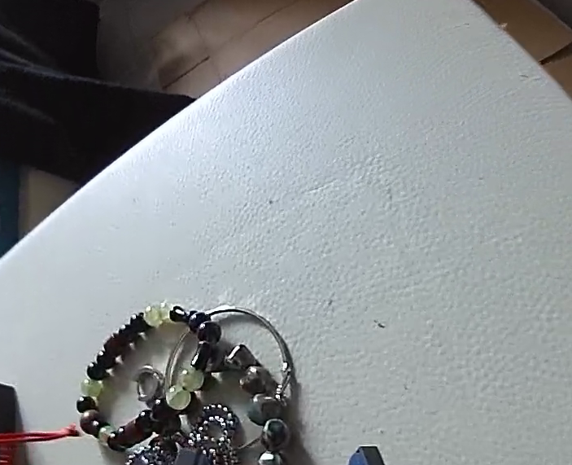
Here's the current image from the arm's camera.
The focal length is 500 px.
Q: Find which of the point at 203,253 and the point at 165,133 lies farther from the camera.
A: The point at 165,133
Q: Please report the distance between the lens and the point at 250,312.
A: ~16.3 centimeters
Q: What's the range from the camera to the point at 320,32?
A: ~20.6 centimeters
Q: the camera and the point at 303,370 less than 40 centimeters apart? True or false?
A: True
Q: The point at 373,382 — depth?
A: ~13.5 centimeters
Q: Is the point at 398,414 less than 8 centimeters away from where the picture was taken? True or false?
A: False
